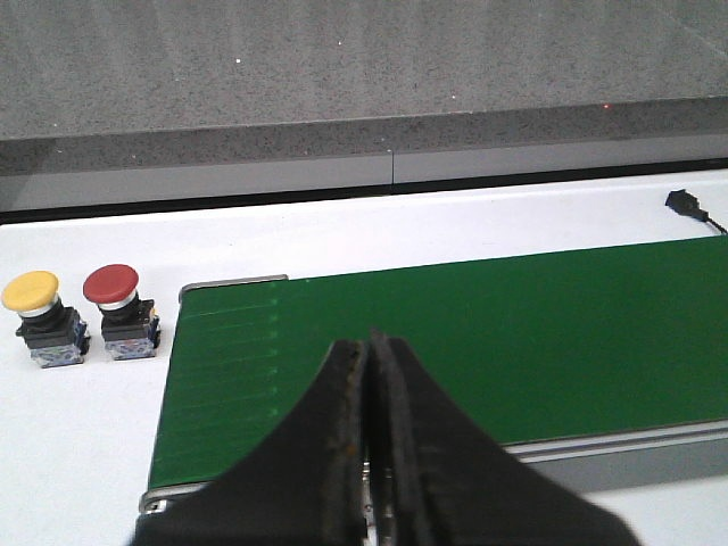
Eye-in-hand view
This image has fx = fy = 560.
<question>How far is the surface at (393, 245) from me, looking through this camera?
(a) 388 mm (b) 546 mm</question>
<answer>b</answer>
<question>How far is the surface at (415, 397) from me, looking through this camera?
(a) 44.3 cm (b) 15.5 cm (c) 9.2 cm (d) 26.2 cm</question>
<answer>c</answer>
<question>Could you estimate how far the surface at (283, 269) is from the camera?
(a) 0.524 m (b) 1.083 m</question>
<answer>a</answer>
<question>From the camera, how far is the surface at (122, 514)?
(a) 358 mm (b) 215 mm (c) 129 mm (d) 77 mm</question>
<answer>a</answer>
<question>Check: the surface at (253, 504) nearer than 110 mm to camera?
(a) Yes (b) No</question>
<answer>a</answer>
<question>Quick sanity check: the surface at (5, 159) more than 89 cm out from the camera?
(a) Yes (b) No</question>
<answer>b</answer>
